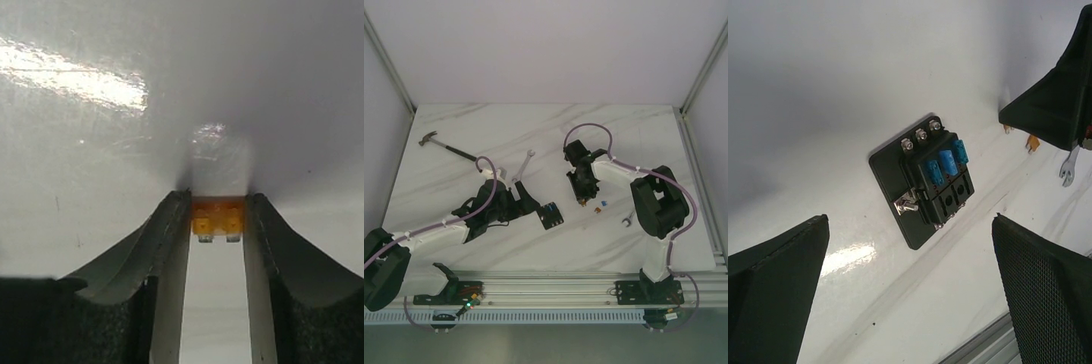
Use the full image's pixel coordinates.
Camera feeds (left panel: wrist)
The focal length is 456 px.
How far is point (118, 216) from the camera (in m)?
0.158
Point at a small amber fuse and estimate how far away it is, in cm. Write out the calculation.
Location: (217, 216)
Endpoints: (217, 198), (218, 235)
Apparent size = sqrt((218 - 217)^2 + (235 - 198)^2) = 37 px
Real size ≈ 1.3 cm
Depth = focal length * real size / apparent size = 456 * 1.3 / 37 = 16.0 cm
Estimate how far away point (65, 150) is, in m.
0.140
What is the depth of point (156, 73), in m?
0.123
